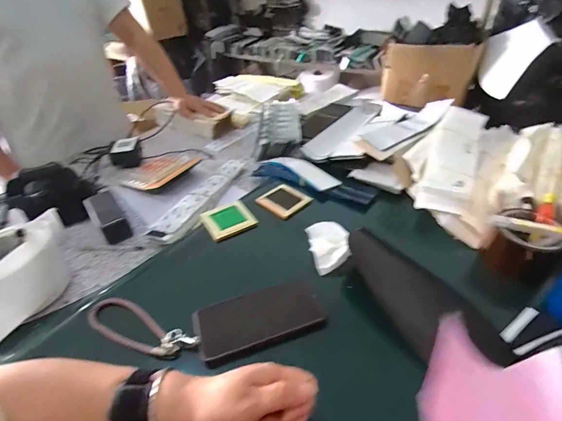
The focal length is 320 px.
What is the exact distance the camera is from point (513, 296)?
0.485 metres

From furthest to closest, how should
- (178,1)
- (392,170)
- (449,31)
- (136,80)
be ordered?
(136,80)
(178,1)
(449,31)
(392,170)

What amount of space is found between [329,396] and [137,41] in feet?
3.090

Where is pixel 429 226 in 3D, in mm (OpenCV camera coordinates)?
(271, 29, 581)

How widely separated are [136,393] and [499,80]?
55.98 inches

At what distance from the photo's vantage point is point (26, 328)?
0.440m

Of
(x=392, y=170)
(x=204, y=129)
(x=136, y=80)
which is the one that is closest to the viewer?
(x=392, y=170)

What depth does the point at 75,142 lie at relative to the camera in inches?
40.38

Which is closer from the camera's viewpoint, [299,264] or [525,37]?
[299,264]

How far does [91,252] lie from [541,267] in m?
0.747

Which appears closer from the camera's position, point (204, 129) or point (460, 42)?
point (204, 129)

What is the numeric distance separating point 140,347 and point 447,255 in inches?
19.62

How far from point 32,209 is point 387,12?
191.5 centimetres

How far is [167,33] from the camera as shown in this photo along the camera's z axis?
2.217 metres

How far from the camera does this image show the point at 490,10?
4.304 feet

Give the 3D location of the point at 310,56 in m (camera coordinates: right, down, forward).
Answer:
(0.177, -0.941, 1.927)

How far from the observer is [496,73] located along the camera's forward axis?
1160 millimetres

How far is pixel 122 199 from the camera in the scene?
69.0 cm

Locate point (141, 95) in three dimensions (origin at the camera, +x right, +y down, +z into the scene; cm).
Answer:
(-103.5, -85.2, 235.3)

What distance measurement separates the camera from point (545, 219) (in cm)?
46.1

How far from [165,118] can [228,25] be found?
5.045 feet

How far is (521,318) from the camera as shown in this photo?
40.7 centimetres

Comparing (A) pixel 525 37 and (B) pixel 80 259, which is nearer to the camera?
(B) pixel 80 259
